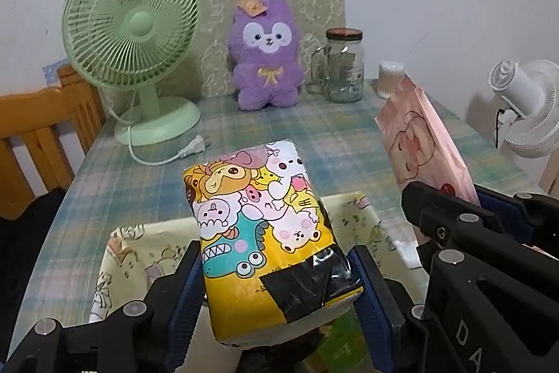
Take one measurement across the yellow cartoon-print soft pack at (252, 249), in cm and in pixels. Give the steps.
True size ≈ 4.7 cm
Opposite edges: (202, 264), (331, 226)
Apparent size = sqrt((331 - 202)^2 + (264 - 226)^2) = 134 px
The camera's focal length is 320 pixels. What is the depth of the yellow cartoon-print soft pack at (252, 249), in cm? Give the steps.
Distance from the camera = focal length * true size / apparent size = 320 * 4.7 / 134 = 11.2 cm
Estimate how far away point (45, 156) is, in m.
0.623
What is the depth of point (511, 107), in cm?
65.6
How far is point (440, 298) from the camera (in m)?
0.065
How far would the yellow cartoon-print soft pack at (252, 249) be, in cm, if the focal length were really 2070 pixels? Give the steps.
Distance from the camera = focal length * true size / apparent size = 2070 * 4.7 / 134 = 72.6 cm
